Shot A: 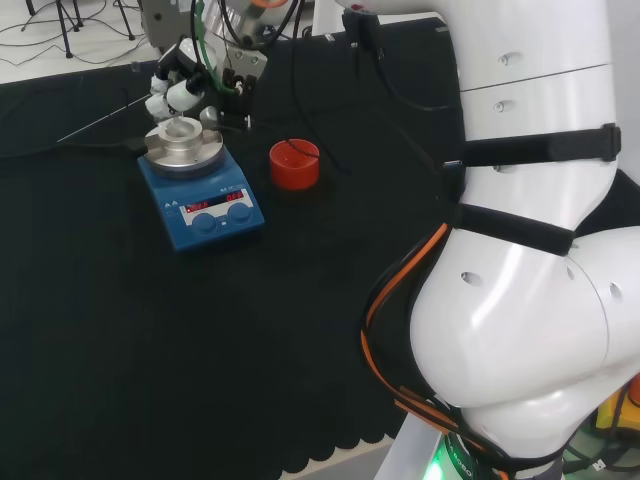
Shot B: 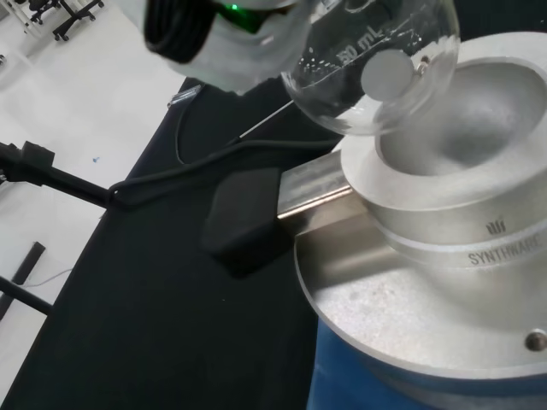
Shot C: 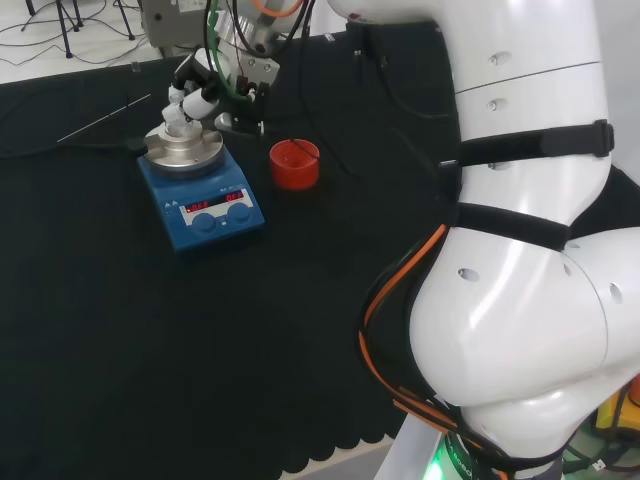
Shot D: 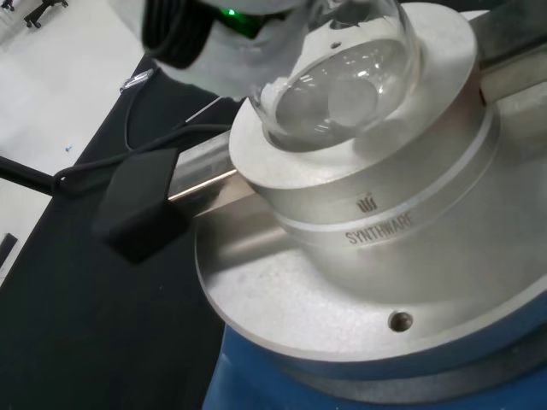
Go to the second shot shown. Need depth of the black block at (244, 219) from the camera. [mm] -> 186 mm
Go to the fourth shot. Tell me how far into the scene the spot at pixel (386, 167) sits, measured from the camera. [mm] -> 127 mm
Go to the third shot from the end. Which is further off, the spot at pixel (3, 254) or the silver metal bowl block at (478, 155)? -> the spot at pixel (3, 254)
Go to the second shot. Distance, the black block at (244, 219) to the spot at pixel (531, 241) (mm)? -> 91 mm
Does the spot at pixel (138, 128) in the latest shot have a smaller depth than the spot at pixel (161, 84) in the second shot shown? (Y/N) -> Y
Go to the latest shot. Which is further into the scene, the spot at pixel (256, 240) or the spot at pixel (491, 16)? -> the spot at pixel (256, 240)
